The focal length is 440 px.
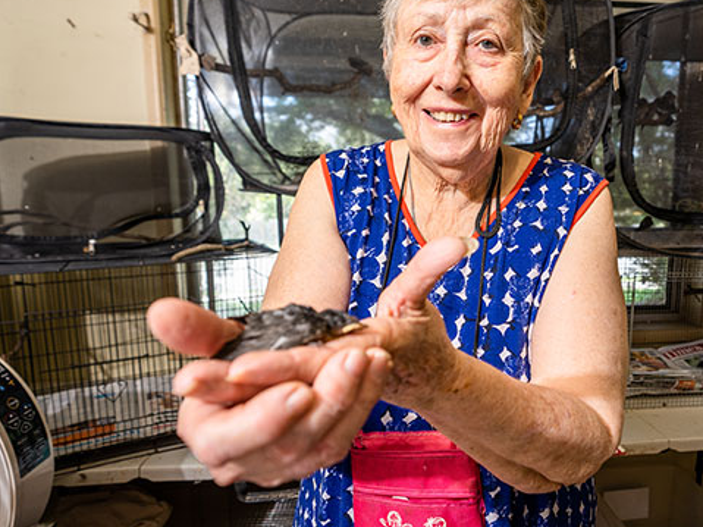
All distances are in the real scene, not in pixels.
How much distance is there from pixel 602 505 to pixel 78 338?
1.83 m

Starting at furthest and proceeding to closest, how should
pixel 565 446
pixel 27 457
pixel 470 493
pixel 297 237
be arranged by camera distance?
pixel 27 457, pixel 297 237, pixel 470 493, pixel 565 446

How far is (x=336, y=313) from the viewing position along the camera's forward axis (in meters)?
0.41

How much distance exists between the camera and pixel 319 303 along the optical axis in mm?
646

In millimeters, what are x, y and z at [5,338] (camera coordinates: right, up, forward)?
(-1036, -223, 1450)

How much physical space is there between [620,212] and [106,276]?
75.7 inches

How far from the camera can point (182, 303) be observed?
357 millimetres

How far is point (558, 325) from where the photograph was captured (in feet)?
1.86

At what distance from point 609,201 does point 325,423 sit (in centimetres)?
56

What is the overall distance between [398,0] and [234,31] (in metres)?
0.76

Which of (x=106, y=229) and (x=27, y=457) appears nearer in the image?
(x=27, y=457)

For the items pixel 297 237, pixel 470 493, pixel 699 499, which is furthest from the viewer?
pixel 699 499

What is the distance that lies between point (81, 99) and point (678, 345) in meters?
2.19

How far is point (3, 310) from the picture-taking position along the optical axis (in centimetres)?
156

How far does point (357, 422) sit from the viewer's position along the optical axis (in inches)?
13.3

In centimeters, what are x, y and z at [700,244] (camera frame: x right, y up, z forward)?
(101, 5, 118)

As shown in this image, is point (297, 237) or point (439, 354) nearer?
point (439, 354)

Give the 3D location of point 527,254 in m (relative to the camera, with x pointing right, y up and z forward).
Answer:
(0.26, 0.01, 0.62)

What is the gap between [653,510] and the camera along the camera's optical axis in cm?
166

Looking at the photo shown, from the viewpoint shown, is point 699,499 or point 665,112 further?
point 699,499

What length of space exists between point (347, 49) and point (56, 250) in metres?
0.96

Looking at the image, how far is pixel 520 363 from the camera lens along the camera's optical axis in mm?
615

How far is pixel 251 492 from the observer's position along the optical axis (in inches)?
51.9
